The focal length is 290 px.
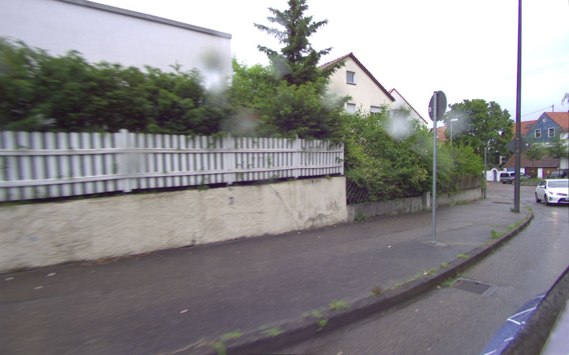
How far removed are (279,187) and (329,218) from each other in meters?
1.88

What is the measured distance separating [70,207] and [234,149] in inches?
109

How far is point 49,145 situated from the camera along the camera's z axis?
3.98 m

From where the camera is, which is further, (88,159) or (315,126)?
(315,126)

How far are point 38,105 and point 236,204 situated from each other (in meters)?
3.35

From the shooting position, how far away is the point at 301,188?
697cm

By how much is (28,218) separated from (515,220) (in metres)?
12.1

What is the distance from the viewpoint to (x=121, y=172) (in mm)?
4544

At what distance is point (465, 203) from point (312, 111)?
11.6m

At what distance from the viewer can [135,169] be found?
4653 mm

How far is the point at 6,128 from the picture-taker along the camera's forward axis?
395 centimetres

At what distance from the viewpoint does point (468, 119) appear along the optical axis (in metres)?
57.0

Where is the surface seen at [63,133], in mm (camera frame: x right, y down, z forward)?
(-3011, -546, 4087)

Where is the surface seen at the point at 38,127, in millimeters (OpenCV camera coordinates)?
(-3476, -642, 4222)

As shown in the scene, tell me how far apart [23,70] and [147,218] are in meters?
2.47

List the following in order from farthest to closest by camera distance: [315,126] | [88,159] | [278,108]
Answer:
[315,126]
[278,108]
[88,159]

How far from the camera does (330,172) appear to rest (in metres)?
8.13

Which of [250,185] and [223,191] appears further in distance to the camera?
[250,185]

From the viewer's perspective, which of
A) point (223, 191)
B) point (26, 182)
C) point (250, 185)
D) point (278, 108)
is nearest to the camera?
point (26, 182)

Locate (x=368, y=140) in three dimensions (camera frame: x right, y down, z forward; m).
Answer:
(3.12, -1.15, 10.50)

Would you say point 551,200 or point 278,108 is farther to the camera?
point 551,200

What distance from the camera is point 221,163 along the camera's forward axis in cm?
560

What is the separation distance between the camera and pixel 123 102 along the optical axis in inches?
188
